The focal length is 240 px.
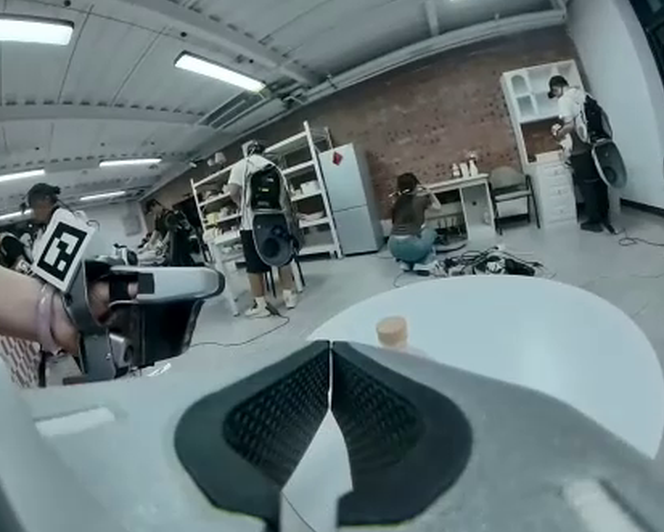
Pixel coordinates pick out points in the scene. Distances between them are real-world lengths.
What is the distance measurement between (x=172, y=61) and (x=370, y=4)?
231.7 centimetres

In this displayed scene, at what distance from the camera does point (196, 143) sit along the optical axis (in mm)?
4554

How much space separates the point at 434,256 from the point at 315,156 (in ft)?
6.633

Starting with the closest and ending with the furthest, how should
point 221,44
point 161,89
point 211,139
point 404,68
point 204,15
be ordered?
point 204,15, point 221,44, point 161,89, point 404,68, point 211,139

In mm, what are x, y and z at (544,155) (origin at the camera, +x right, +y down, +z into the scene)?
(2694, -1291, 2266)

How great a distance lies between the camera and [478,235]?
2663mm

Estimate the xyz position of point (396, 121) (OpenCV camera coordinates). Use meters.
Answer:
(0.922, -2.027, 2.996)

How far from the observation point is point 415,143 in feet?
9.872

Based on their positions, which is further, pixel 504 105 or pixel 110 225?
pixel 110 225

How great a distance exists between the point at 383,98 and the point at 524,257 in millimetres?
2783

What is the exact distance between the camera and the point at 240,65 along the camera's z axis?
2.351 metres

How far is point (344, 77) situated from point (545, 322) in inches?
142.02

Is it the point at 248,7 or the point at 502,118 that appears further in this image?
the point at 502,118

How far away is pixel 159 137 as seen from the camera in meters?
3.643

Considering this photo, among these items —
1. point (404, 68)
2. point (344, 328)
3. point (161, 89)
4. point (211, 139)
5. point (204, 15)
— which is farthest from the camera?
point (211, 139)

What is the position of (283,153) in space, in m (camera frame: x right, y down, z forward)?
(-0.832, -1.888, 3.792)

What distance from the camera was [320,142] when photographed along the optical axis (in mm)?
3566

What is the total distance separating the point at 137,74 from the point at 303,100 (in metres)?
2.346

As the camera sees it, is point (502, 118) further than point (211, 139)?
No

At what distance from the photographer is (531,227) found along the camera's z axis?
238.1 cm

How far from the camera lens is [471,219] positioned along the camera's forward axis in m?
2.879

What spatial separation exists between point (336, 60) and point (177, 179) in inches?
179.89

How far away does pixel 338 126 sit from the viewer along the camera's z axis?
133.26 inches
